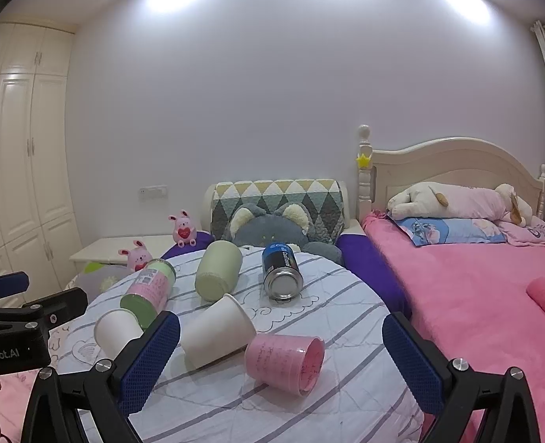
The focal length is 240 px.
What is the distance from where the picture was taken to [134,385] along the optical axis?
59 millimetres

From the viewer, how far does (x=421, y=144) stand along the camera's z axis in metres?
1.119

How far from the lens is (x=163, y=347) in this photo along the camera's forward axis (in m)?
0.086

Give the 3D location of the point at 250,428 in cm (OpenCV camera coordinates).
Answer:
(-2.2, 19.1, 16.5)

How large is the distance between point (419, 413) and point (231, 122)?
1.369 meters

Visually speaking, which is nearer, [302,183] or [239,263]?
[239,263]

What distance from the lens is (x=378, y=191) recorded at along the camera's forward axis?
1235 mm

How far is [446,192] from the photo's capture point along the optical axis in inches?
40.02

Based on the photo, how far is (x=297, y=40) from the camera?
105.1 centimetres

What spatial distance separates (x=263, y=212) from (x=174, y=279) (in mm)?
711

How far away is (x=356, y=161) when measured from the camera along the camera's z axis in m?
1.198

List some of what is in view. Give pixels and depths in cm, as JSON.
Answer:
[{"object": "pink cup", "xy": [284, 363], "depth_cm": 19.8}, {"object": "pink bed", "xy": [481, 290], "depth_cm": 52.5}]

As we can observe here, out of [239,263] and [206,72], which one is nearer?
[239,263]

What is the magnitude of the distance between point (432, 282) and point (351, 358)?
0.559 metres

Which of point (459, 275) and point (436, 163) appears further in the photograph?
point (436, 163)

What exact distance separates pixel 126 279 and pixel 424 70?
1.662 m

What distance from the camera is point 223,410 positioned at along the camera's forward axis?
186 millimetres

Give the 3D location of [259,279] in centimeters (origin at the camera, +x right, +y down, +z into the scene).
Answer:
(-2.4, 11.0, 45.7)
